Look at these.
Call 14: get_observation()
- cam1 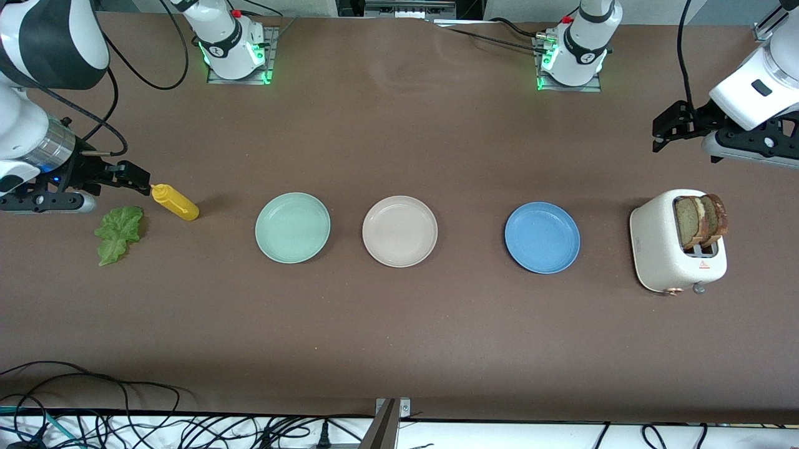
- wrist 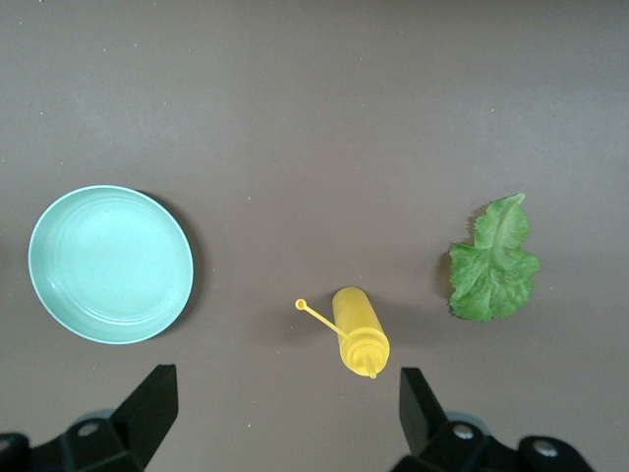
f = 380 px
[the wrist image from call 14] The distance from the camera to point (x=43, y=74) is 0.45 meters.
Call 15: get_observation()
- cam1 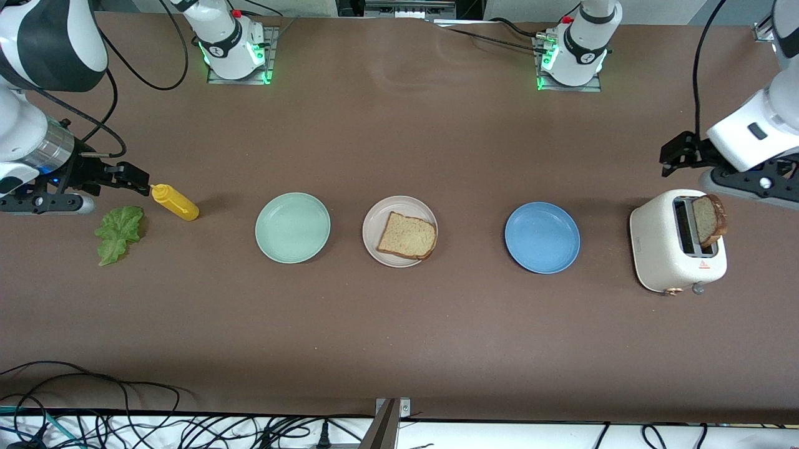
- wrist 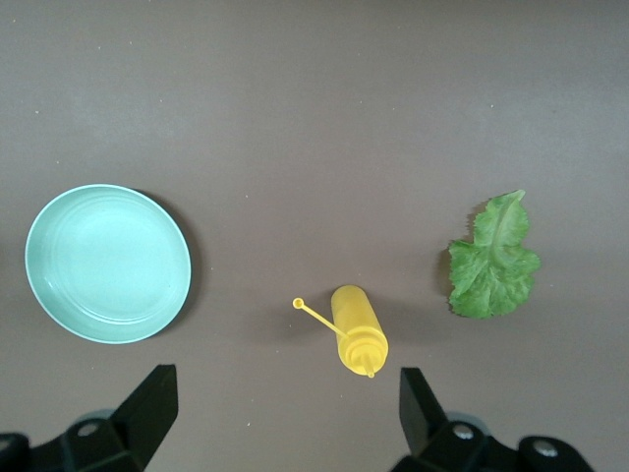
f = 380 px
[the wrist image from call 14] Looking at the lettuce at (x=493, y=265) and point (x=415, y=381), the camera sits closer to point (x=415, y=381).
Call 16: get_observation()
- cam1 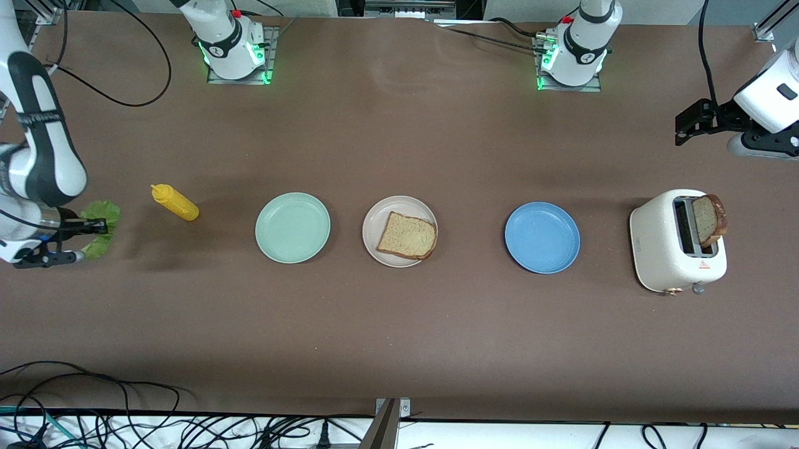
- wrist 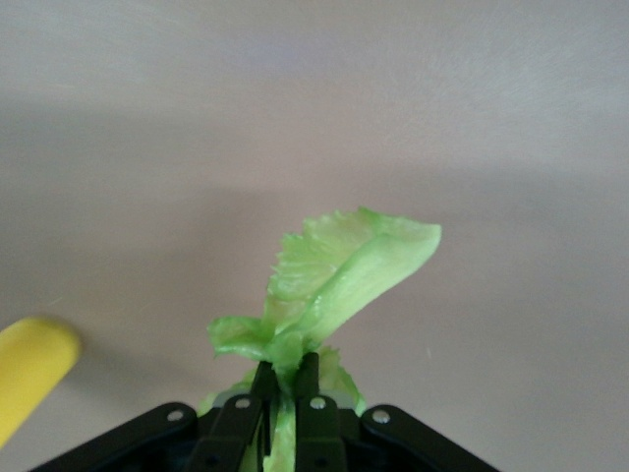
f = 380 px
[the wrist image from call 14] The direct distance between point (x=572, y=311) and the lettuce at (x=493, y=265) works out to 0.14 meters.
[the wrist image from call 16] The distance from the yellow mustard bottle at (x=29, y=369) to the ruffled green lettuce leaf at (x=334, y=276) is 0.20 meters.
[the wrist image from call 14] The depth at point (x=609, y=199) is 0.48 meters.
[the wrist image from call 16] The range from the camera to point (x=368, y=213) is 0.15 meters.
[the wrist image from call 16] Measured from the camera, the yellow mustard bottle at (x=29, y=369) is 0.22 meters away.
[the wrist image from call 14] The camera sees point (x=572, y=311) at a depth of 0.50 meters.
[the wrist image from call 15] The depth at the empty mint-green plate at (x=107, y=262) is 0.48 meters.
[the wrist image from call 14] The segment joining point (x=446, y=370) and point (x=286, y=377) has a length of 0.22 meters.
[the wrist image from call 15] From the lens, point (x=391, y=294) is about 0.49 meters away.
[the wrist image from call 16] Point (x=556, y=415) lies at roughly 0.29 meters from the camera.
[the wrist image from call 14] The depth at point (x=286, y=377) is 0.51 meters.
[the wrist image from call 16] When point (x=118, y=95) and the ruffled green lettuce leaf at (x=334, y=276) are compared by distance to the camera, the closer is the ruffled green lettuce leaf at (x=334, y=276).
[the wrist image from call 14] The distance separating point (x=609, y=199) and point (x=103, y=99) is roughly 0.64 meters.
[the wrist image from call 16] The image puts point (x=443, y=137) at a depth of 0.22 meters.
